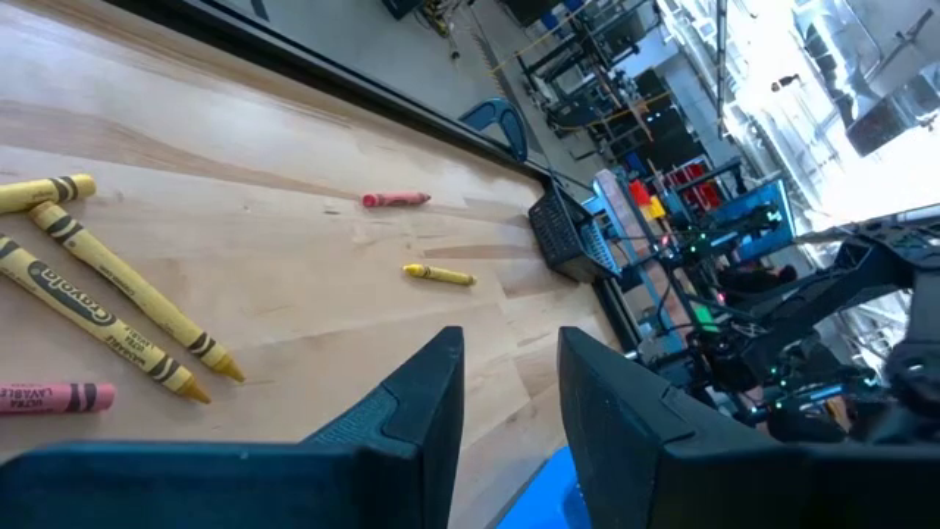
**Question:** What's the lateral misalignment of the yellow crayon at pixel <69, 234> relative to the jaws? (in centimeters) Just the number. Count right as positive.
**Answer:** -15.3

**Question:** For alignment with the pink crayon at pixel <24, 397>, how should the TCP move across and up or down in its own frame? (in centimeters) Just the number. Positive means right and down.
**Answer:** [-14.0, 2.6]

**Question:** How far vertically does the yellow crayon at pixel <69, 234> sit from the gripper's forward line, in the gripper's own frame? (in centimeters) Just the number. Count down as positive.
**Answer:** -1.0

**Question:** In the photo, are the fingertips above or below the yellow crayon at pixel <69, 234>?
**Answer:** below

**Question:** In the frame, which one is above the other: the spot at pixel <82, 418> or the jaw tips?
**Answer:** the jaw tips

